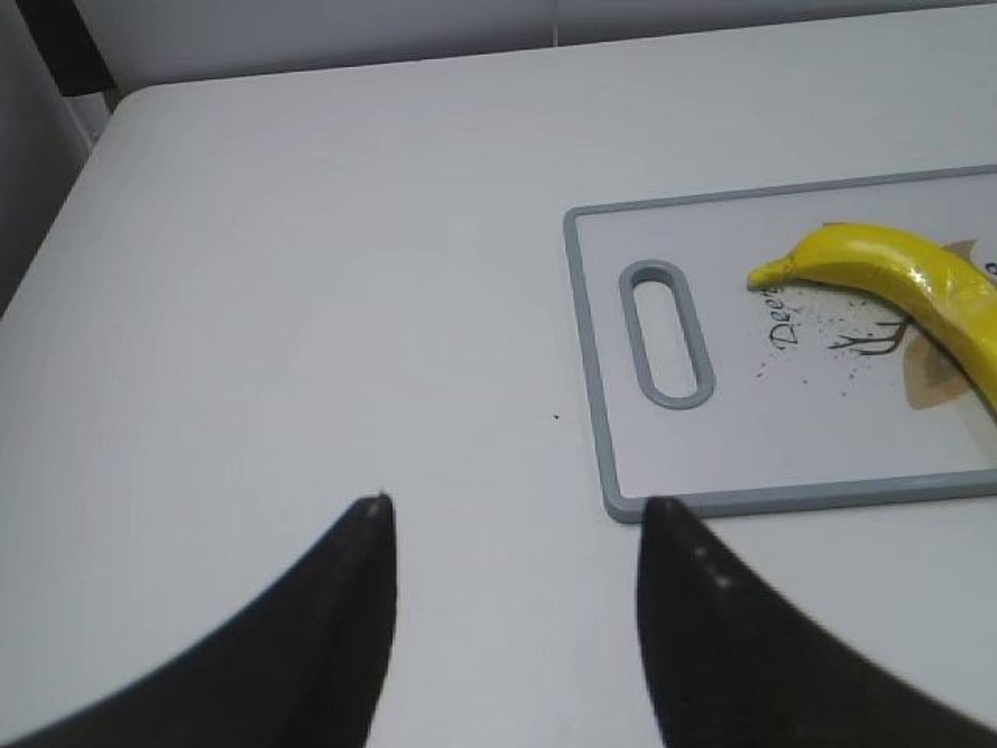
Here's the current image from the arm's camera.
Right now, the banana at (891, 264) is 0.362 meters from the gripper tips.
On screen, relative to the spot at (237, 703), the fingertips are higher.
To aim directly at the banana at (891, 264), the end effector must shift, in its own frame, down.
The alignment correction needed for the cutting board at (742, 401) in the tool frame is 0.121 meters to the right and 0.091 meters down.
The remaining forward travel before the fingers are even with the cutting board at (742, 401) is 0.265 meters.
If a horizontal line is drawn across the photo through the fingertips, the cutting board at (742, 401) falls above it.
